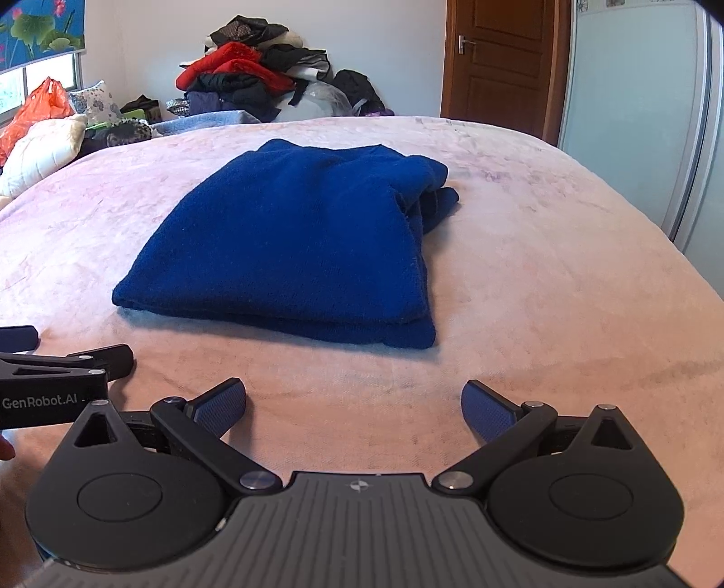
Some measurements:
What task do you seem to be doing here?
Folding a blue cloth

The point at (602, 214) or the point at (534, 65), farther from camera?
The point at (534, 65).

Next: depth of the spot at (289, 239) minus depth of the point at (371, 446). Roughly is fine.
65 mm.

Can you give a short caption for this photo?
Robot gripper facing a folded blue cloth

camera to the point at (86, 300) distance pls
Roughly is fine.
199 mm.

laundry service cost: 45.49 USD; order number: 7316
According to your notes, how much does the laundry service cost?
45.49 USD

depth from camera for the point at (403, 577)
Roughly is fine.
35 mm.

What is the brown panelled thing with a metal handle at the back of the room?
A door

